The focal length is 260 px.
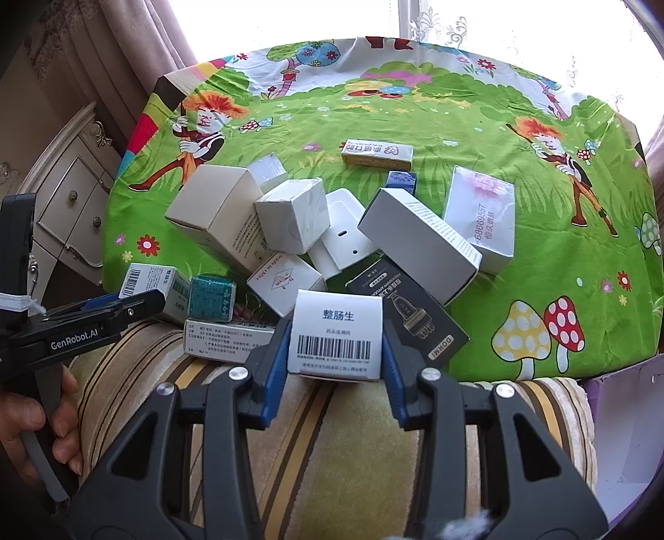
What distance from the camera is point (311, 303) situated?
0.114m

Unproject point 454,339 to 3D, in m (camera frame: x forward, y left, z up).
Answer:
(0.141, -0.073, -0.051)

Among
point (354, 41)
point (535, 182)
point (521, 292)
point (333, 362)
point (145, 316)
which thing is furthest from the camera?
point (354, 41)

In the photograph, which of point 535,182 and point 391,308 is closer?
point 391,308

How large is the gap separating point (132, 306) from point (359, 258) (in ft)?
0.556

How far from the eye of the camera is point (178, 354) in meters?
0.150

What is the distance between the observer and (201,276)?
0.150 m

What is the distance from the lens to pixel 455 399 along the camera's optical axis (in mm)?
63

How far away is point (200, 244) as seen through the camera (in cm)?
16.6

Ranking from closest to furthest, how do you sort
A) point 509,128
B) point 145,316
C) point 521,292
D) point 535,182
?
point 145,316 → point 521,292 → point 535,182 → point 509,128

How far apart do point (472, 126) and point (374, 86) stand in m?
0.206

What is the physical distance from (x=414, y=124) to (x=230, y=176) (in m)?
0.280

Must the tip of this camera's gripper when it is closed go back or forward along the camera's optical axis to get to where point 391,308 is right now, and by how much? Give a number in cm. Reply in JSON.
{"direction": "forward", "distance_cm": 2.9}

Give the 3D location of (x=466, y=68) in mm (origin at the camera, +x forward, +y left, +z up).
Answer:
(378, -276, 402)

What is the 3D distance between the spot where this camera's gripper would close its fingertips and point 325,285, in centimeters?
5.9

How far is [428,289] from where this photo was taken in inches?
6.31

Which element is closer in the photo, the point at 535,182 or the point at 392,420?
the point at 392,420

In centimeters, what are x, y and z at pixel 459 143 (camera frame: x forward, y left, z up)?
(28.7, -16.4, 15.2)

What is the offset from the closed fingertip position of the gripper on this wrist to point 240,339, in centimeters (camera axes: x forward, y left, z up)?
(2.2, 6.2, -1.6)

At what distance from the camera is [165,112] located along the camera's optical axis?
312 mm

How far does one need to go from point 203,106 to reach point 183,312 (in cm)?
38.3

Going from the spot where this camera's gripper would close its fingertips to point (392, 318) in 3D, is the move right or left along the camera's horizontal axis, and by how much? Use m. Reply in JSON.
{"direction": "right", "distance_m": 0.034}

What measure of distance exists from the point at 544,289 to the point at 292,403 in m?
0.233

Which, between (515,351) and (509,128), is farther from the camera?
(509,128)

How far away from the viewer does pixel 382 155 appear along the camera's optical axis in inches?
10.28

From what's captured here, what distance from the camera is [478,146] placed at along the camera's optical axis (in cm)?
28.2

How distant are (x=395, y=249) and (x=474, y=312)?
9.1 cm
